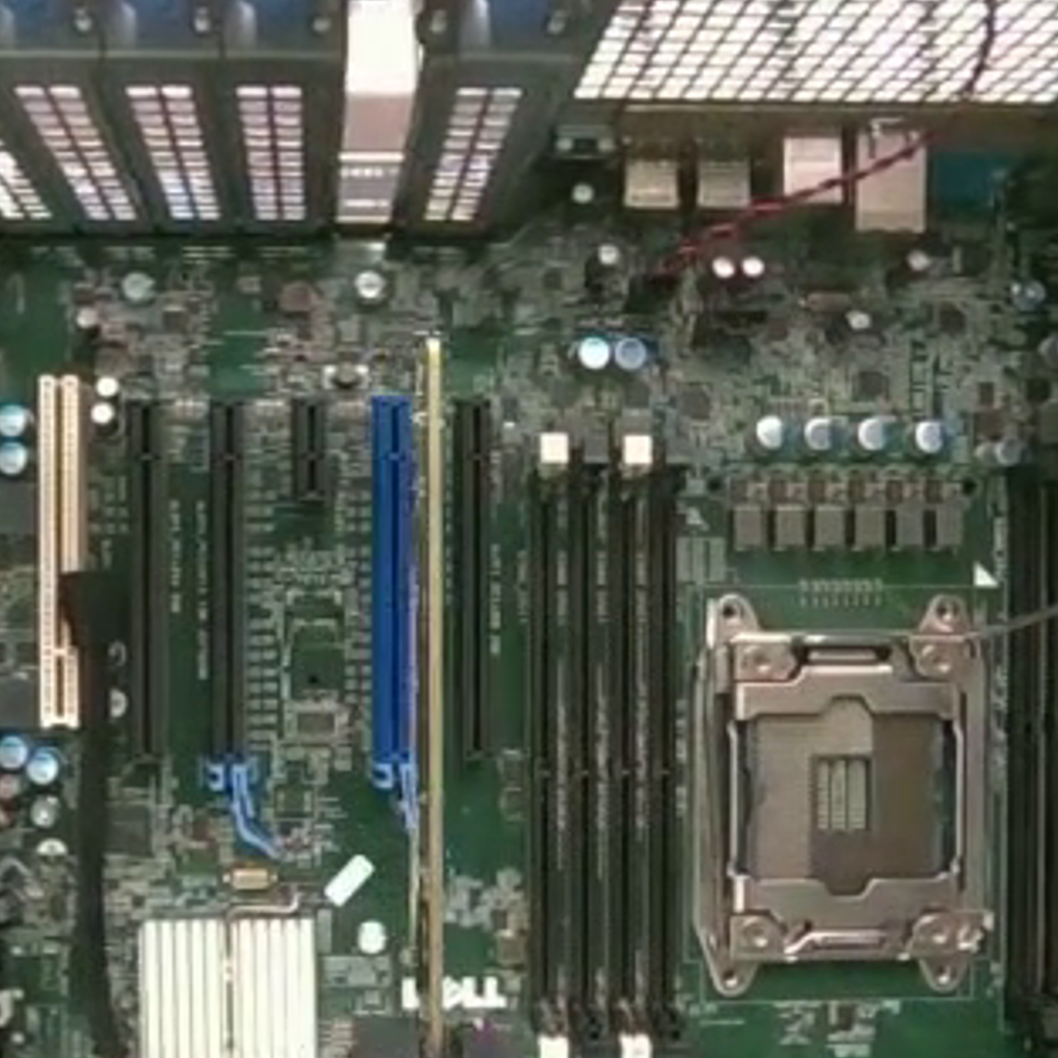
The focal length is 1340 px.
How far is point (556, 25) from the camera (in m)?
0.230
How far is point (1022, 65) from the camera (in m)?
0.284
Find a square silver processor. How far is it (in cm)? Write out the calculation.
Location: (843, 745)
Edge pixels: (837, 632), (842, 960)
Size in the image = sqrt((842 - 837)^2 + (960 - 632)^2) = 328 px
True size: about 8.4 cm
Distance = focal length * true size / size in the image = 1340 * 8.4 / 328 = 34.3 cm
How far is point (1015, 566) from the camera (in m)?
0.342
